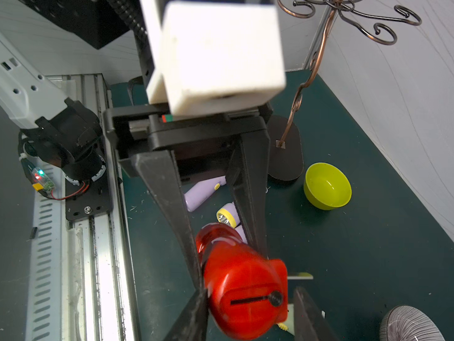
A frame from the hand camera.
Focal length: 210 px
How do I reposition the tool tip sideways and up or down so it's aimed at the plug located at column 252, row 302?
right by 0.2 cm, down by 0.2 cm

